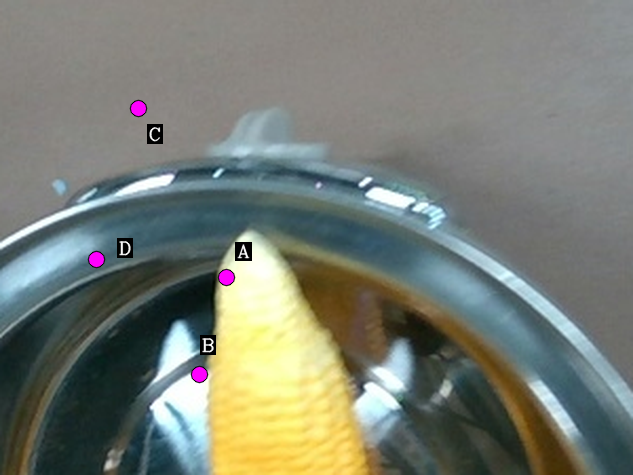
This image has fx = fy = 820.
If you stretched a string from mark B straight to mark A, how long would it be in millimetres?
About 70mm.
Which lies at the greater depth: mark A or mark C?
Mark C.
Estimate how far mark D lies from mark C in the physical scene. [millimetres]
About 145mm.
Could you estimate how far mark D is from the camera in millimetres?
About 210mm.
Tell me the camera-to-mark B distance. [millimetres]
About 268mm.
